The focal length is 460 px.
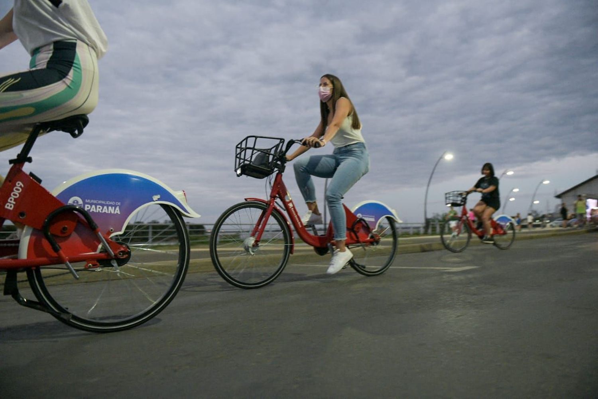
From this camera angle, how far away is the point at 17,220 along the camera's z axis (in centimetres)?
253

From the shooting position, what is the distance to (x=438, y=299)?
366 cm

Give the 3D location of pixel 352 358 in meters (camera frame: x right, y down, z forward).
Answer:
(0.25, 0.75, 2.17)

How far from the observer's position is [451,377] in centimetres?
188

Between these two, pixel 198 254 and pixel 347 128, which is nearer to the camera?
pixel 347 128

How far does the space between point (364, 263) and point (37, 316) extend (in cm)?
359

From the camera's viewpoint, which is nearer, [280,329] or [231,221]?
[280,329]

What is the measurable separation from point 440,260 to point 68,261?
6.05m

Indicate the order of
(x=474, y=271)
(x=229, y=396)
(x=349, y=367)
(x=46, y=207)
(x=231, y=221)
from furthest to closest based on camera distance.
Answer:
(x=474, y=271) > (x=231, y=221) > (x=46, y=207) > (x=349, y=367) > (x=229, y=396)

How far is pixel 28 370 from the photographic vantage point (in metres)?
2.07

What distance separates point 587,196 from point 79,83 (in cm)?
3895

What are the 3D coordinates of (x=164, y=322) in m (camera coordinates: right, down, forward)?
(-0.89, 0.81, 3.01)

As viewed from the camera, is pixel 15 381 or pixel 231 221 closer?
pixel 15 381

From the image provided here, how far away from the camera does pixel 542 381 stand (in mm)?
1823

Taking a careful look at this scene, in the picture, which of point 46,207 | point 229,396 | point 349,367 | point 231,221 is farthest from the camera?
point 231,221

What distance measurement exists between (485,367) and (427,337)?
20.1 inches

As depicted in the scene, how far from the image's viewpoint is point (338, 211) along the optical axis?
16.6 ft

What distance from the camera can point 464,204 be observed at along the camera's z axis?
10.3 meters

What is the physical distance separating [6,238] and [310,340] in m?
1.82

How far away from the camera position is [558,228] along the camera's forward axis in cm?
4706

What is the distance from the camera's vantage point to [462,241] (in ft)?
33.3

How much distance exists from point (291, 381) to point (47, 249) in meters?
1.64

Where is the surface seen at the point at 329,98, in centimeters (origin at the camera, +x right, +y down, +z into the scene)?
(33, -110, 499)
